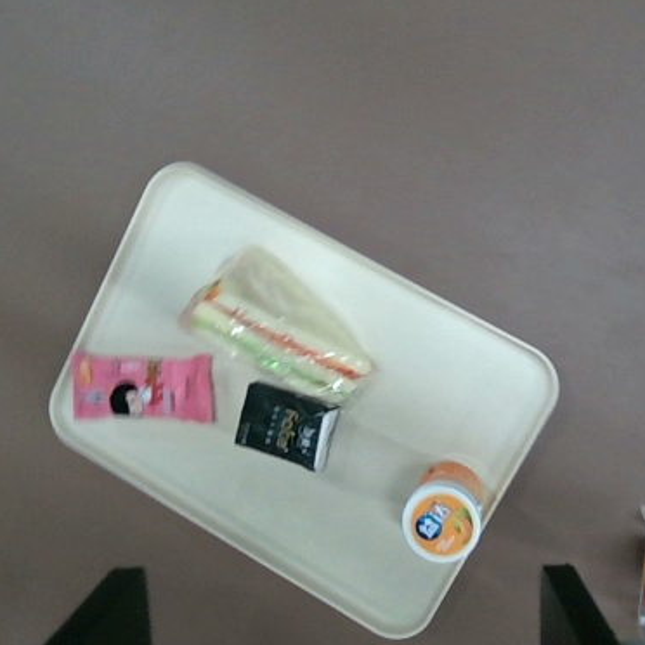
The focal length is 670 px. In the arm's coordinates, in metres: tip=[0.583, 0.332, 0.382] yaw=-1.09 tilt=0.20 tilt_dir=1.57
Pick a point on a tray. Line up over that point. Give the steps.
Tray: at (456, 392)
Where the gripper would land: (470, 392)
Offset right in the picture ~ -0.011 m
Offset up in the picture ~ 0.000 m
Picture right, in the arm's axes = (cos(yaw), sin(yaw)) = (cos(-1.09), sin(-1.09)) = (0.462, -0.887)
Picture up, in the arm's axes = (-sin(yaw), cos(yaw)) = (0.887, 0.462)
Move = offset right * picture right + offset up * picture up = -0.011 * (0.462, -0.887) + 0.000 * (0.887, 0.462) = (-0.005, 0.010) m
Goal = tip + move = (0.583, 0.332) + (-0.005, 0.010) = (0.578, 0.342) m
Length of the move = sqrt((-0.005)**2 + 0.010**2) = 0.011 m
Already lined up (within 0.02 m)? 0.011 < 0.02, so yes
